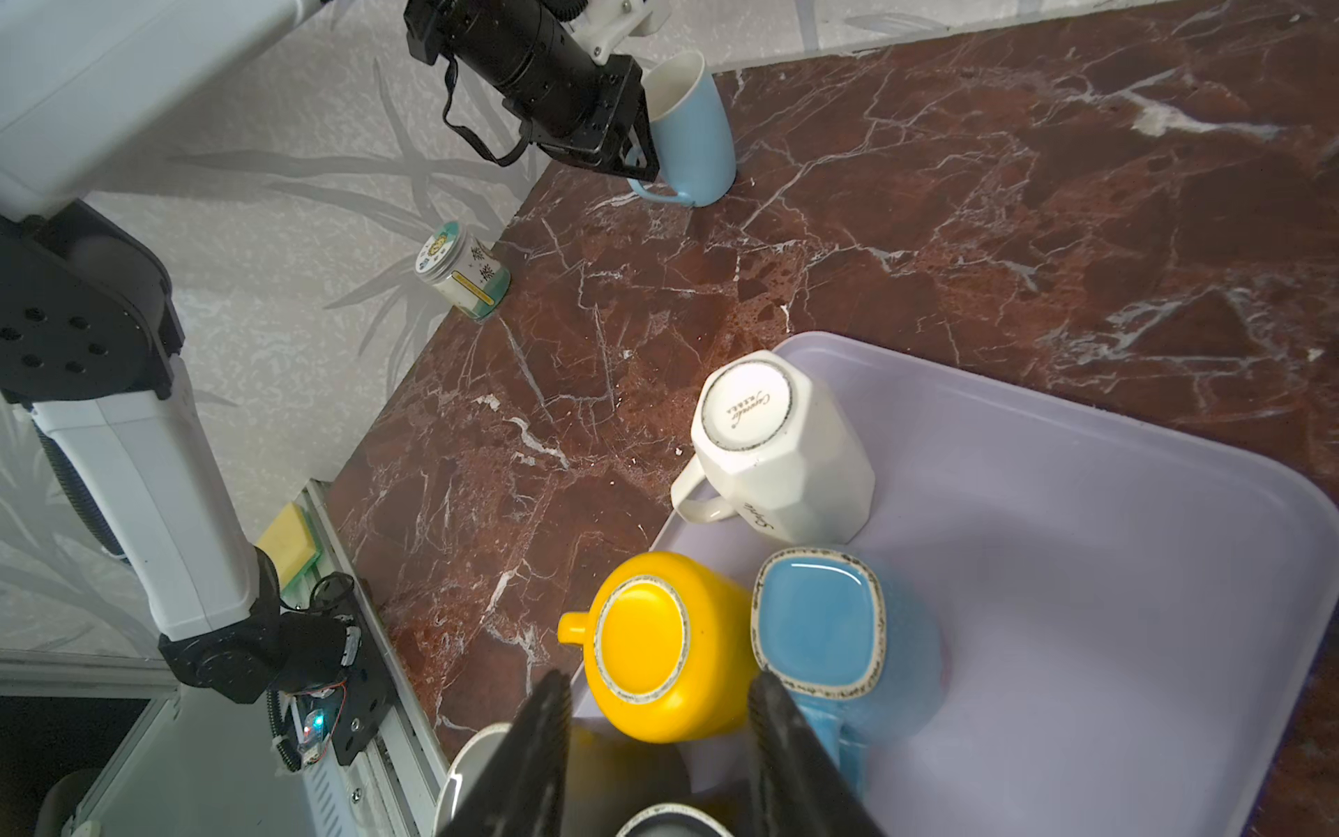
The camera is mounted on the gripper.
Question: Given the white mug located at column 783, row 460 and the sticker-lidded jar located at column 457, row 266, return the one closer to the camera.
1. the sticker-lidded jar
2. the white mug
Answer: 2. the white mug

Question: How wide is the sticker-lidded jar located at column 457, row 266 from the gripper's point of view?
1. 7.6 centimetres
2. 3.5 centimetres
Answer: 1. 7.6 centimetres

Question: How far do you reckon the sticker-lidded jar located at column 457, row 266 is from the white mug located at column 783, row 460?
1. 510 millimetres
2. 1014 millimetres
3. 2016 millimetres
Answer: 1. 510 millimetres

